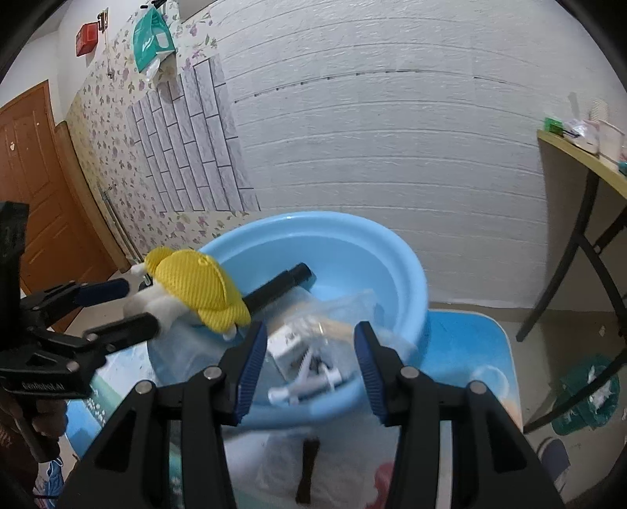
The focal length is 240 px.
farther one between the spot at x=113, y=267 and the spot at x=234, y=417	spot at x=113, y=267
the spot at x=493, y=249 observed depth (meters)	0.602
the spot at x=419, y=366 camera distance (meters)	0.210
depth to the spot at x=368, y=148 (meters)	0.578
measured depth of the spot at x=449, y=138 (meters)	0.474
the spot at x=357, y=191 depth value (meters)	0.674
